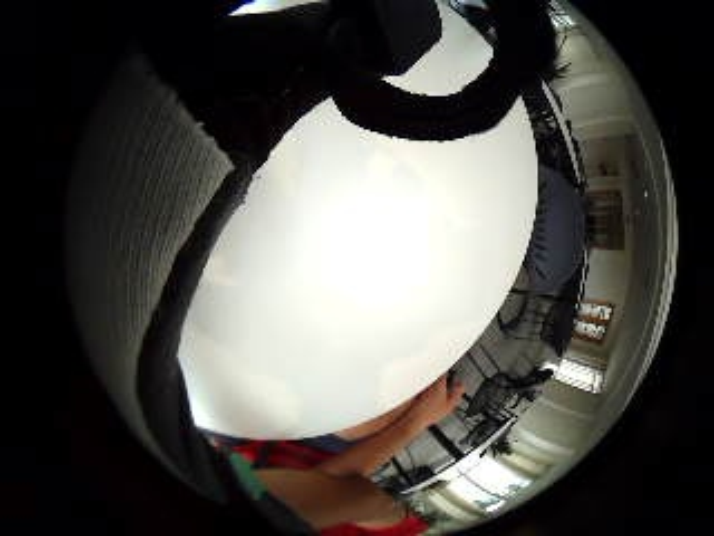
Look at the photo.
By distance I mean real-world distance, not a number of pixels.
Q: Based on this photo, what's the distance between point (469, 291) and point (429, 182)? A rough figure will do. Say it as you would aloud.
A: nine centimetres
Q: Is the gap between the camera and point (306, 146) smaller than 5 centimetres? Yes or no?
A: no
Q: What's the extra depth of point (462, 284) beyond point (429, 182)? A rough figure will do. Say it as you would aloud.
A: two centimetres
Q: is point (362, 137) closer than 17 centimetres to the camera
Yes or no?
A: yes
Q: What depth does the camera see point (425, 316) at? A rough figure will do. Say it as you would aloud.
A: eleven centimetres
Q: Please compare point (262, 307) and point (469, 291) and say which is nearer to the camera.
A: point (262, 307)
